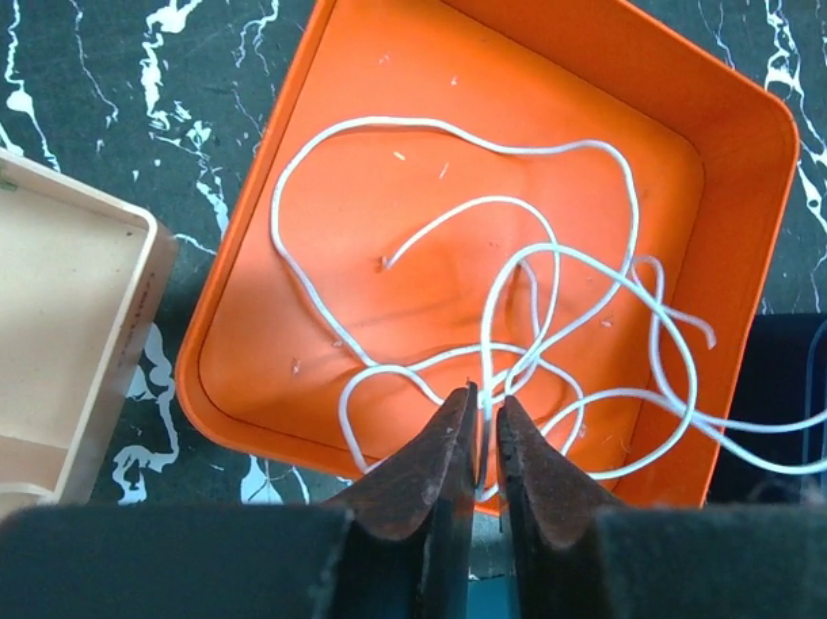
What's the sideways correction so the jaws line up with the orange tray at pixel (537, 71)? In centimeters, please.
Answer:
Right 2.2 cm.
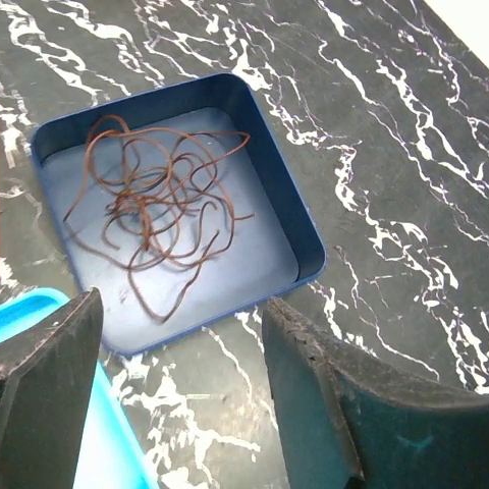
What's the sideways correction so the jaws line up with the teal tray at pixel (111, 452)? In centimeters, please.
Answer:
Left 5.4 cm.
